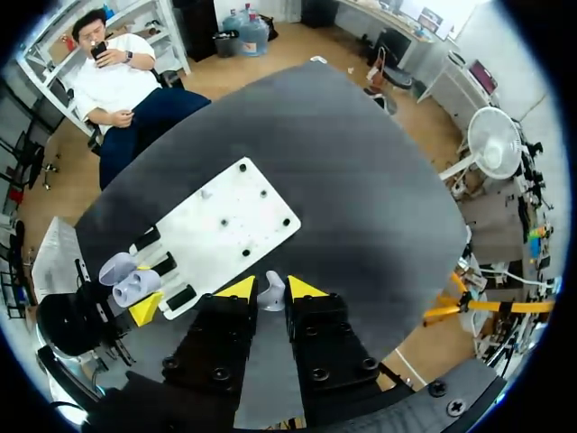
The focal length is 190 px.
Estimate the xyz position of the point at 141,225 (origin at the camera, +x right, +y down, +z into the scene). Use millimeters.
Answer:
(-269, 31, 306)

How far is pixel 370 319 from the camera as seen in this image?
0.280 metres

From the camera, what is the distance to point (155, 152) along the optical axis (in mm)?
343

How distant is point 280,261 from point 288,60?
1920 mm

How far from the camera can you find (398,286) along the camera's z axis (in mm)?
295

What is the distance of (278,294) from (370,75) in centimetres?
213.4

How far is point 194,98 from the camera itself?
2.192 ft

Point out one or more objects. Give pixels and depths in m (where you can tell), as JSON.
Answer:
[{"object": "open case", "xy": [133, 287], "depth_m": 0.120}, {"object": "board", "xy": [225, 230], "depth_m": 0.304}, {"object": "small grey earbud", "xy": [271, 291]}]

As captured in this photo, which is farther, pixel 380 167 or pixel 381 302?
pixel 380 167

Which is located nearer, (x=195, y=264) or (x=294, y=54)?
(x=195, y=264)

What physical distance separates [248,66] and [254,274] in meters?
1.843

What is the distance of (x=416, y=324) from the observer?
275 mm

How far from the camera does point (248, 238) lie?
303 mm

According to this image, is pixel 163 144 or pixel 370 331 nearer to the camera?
pixel 370 331

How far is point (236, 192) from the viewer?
320mm

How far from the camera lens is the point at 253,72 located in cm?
138.0

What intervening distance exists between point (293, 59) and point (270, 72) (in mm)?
356

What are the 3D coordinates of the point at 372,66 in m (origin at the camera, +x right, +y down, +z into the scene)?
(1.035, -1.571, 1.445)
